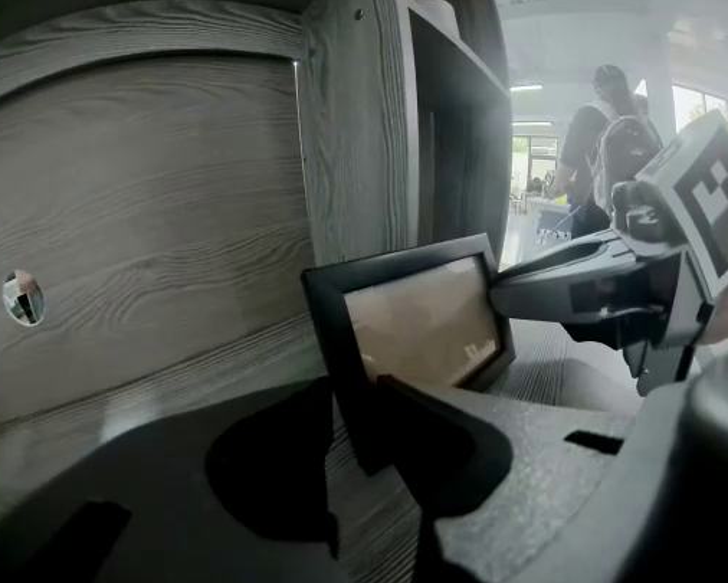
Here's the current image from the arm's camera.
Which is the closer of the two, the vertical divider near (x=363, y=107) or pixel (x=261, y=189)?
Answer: The vertical divider near (x=363, y=107) is closest.
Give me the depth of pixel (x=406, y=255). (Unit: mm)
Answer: 125 mm or so.
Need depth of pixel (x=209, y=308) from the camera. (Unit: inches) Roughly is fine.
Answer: Close to 7 in.
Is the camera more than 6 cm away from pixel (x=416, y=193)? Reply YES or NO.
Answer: YES
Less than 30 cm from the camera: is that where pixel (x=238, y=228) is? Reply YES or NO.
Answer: YES
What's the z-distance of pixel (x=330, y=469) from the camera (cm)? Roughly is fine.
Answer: Looks like 11 cm.
